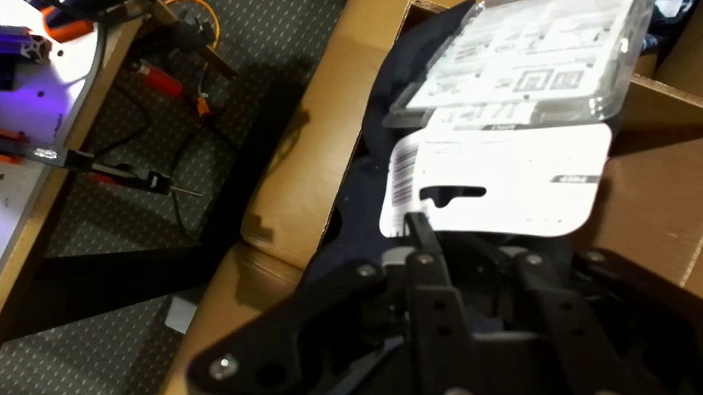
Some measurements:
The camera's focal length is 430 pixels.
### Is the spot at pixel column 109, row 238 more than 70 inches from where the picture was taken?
No

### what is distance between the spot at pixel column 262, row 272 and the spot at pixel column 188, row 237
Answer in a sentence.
The segment joining the spot at pixel column 262, row 272 and the spot at pixel column 188, row 237 has a length of 23.7 inches.

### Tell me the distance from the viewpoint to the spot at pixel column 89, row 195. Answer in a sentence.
From the look of it, the spot at pixel column 89, row 195 is 47.6 inches from the camera.

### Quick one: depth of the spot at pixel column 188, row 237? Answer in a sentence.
The range from the camera to the spot at pixel column 188, row 237 is 46.2 inches.

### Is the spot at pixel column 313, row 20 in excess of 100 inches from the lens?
No

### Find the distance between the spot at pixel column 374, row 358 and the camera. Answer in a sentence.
From the look of it, the spot at pixel column 374, row 358 is 4.8 inches from the camera.

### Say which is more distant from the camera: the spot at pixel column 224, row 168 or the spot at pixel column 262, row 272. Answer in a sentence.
Checking the spot at pixel column 224, row 168 against the spot at pixel column 262, row 272, the farther from the camera turns out to be the spot at pixel column 224, row 168.

